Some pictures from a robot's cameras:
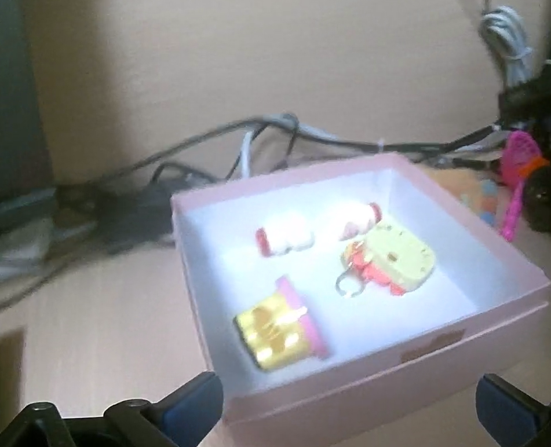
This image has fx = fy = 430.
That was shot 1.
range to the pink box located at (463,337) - 19.9 cm
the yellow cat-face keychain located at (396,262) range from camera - 29.9 cm
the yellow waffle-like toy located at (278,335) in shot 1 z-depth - 23.4 cm
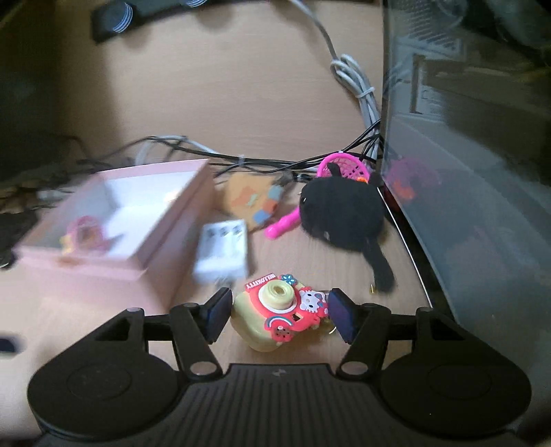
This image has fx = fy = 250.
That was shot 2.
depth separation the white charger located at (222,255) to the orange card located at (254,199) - 6.7 cm
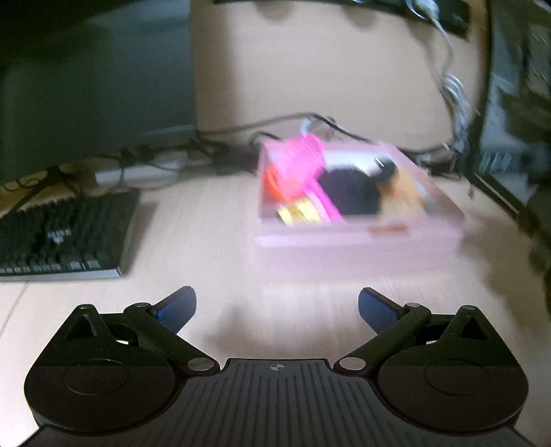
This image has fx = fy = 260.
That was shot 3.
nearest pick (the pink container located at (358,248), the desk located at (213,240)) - the pink container
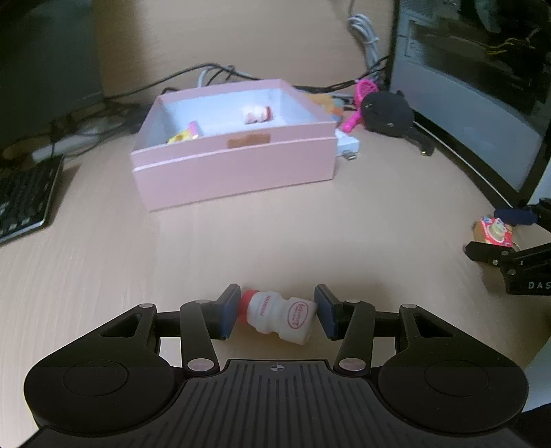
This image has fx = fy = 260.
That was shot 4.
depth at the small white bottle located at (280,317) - 12.0 cm
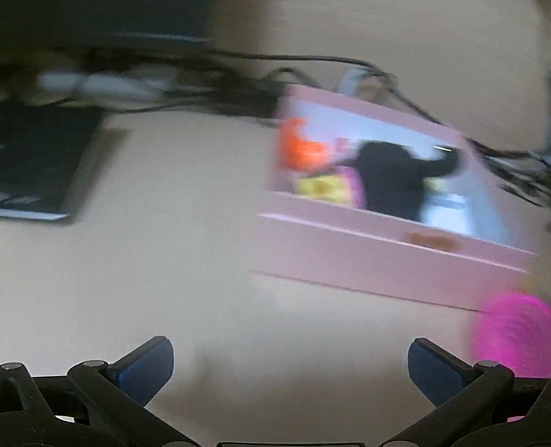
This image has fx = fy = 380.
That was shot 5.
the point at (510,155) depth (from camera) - 45.6 cm
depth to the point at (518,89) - 42.8 cm
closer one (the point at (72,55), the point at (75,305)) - the point at (75,305)
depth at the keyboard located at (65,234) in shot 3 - 23.8 cm
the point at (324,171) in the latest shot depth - 28.8 cm
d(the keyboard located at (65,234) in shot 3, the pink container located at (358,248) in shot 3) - 32.6 cm
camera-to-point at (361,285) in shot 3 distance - 22.2 cm
